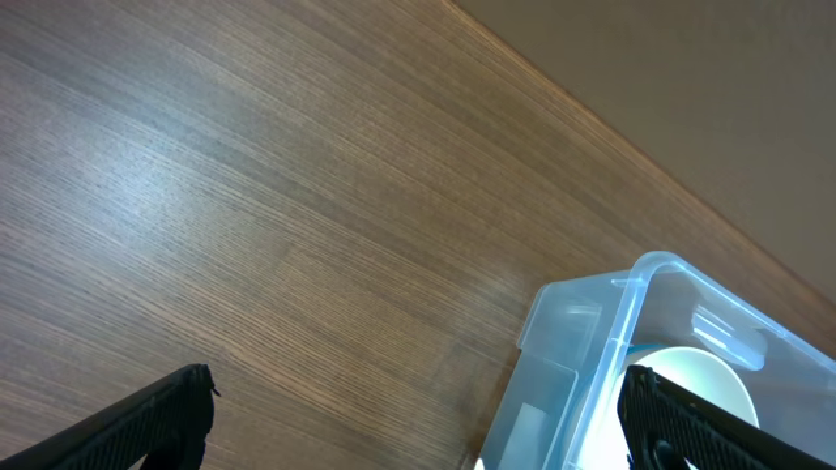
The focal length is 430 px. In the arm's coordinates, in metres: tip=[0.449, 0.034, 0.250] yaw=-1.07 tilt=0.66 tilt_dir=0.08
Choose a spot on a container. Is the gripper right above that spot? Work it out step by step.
Container: at (655, 306)
Going straight down, the gripper lands at: (317, 319)
Gap right in the image ≈ 0.257 m
Gap up in the image ≈ 0.013 m
Image right, in the arm's axes = (cos(yaw), sin(yaw)) = (cos(-1.07), sin(-1.07)) = (0.480, -0.877)
Image up, in the arm's axes = (-sin(yaw), cos(yaw)) = (0.877, 0.480)
Move = gap right × image right + gap up × image up = 0.257 × (0.480, -0.877) + 0.013 × (0.877, 0.480) = (0.135, -0.219) m
Target = tip + move = (0.449, 0.034) + (0.135, -0.219) = (0.584, -0.185) m
Distance to move = √(0.135² + (-0.219)²) = 0.257 m
Lined up (within 0.02 m)? 0.257 ≥ 0.02, so no
